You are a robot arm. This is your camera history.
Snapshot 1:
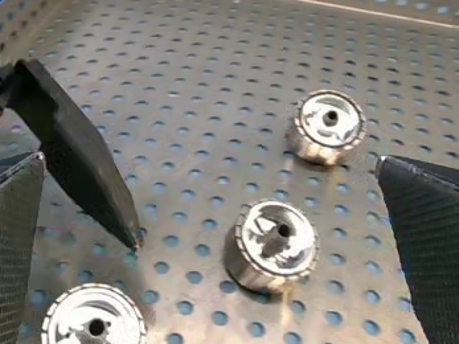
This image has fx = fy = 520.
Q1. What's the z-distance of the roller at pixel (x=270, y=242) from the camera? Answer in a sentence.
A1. The image puts the roller at pixel (x=270, y=242) at a depth of 22cm.

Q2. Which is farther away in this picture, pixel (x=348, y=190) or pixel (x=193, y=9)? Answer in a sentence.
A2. Of the pair pixel (x=348, y=190) and pixel (x=193, y=9), the one farther out is pixel (x=193, y=9).

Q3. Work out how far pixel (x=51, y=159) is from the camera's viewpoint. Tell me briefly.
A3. The camera sees pixel (x=51, y=159) at a depth of 19cm.

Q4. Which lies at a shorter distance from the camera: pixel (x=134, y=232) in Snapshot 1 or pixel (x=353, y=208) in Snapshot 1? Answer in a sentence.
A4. Of pixel (x=134, y=232) in Snapshot 1 and pixel (x=353, y=208) in Snapshot 1, the one in front from the camera's view is pixel (x=134, y=232) in Snapshot 1.

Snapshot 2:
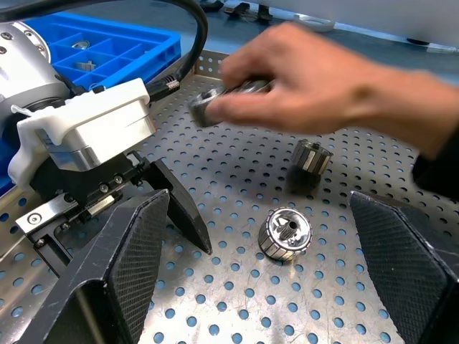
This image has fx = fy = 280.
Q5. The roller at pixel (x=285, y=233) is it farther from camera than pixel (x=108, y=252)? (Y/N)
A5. Y

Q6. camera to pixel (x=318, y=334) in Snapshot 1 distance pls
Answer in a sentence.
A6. The distance from the camera to pixel (x=318, y=334) in Snapshot 1 comes out to 23cm.

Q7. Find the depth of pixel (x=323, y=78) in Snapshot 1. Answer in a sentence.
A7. From the look of it, pixel (x=323, y=78) in Snapshot 1 is 35cm from the camera.

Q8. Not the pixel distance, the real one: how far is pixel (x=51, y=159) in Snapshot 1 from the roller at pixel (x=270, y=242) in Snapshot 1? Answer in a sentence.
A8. distance from pixel (x=51, y=159) in Snapshot 1 to the roller at pixel (x=270, y=242) in Snapshot 1 is roughly 10cm

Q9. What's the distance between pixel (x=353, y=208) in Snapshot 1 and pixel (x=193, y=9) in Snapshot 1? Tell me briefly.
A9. Pixel (x=353, y=208) in Snapshot 1 and pixel (x=193, y=9) in Snapshot 1 are 21cm apart.

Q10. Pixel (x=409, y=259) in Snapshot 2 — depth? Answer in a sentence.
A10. In camera coordinates, pixel (x=409, y=259) in Snapshot 2 has a depth of 7cm.

